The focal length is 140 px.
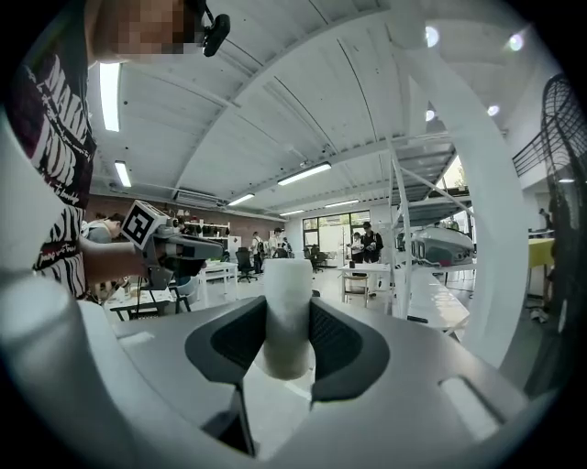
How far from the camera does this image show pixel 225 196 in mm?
4468

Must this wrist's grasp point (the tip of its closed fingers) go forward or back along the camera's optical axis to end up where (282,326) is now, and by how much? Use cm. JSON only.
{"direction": "back", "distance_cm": 2.0}

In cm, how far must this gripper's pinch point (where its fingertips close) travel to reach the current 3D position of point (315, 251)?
513.9

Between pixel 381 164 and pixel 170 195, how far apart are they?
6010 millimetres

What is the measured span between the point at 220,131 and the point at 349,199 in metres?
4.253

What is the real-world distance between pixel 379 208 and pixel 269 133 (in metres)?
4.662

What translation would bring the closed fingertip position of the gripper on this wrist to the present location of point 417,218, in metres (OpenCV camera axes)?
(1.353, -0.180, 1.079)

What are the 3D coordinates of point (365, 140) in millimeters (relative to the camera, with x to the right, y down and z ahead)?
(1263, -1550, 1984)

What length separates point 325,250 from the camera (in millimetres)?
5099

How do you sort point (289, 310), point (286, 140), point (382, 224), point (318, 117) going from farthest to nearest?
point (382, 224) → point (286, 140) → point (318, 117) → point (289, 310)

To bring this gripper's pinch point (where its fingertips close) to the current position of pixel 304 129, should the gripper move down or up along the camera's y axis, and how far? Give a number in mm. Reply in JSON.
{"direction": "up", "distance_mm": 1585}

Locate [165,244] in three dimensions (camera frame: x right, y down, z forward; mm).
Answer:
(-225, 25, 195)

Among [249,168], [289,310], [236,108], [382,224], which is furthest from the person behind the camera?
[382,224]

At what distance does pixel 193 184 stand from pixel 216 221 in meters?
1.767

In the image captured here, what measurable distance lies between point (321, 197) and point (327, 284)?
2834mm

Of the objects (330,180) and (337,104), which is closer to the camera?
(337,104)

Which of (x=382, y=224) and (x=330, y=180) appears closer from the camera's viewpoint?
(x=330, y=180)

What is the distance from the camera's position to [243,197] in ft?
12.270

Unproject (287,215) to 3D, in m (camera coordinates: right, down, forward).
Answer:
(-0.185, -0.572, 5.395)

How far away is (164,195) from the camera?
3.487m

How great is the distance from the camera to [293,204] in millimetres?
5075

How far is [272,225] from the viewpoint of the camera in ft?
19.469

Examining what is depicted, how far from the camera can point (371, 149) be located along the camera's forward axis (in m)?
2.025

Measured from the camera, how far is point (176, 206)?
12.559ft

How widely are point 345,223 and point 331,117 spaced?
3.813 m

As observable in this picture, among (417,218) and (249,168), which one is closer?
(417,218)

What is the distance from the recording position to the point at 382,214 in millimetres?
4681
